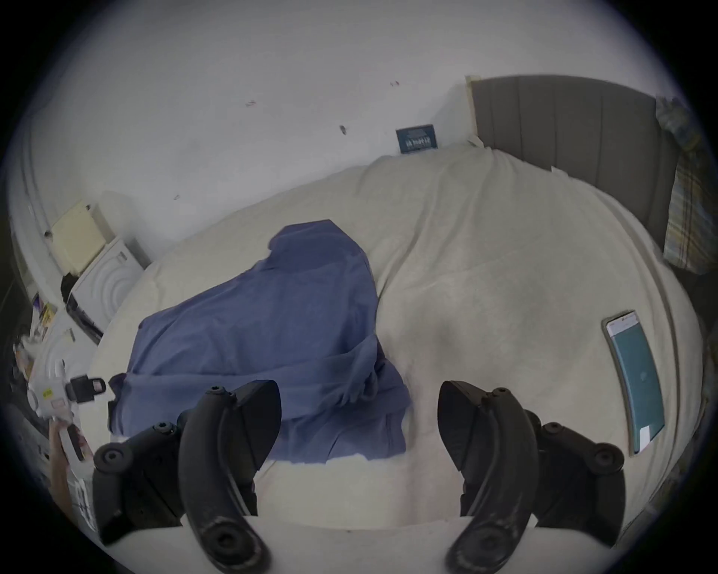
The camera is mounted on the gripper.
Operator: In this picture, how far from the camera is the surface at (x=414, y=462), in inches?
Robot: 5.1 in
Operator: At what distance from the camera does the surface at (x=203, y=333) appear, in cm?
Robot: 28.8 cm
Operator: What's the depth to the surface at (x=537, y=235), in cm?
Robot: 23.8 cm
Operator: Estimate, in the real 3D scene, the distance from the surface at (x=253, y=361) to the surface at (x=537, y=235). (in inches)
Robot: 17.0 in
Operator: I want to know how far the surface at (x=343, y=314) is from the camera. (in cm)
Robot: 23.8 cm
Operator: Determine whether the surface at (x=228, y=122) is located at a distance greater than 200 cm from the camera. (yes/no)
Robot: no
